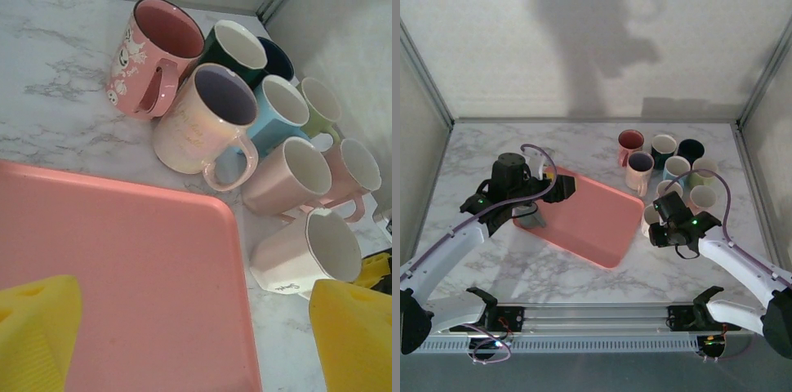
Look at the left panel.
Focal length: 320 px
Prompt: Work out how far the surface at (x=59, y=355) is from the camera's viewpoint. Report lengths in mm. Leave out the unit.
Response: 83

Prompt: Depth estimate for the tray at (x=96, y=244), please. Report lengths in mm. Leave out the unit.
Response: 323

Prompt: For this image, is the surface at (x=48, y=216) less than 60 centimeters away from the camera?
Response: yes

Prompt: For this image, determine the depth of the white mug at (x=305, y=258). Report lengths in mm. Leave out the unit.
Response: 324

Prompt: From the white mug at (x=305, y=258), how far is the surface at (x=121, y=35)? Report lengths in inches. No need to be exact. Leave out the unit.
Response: 16

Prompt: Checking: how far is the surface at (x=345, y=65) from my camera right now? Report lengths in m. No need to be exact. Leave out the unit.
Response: 0.69

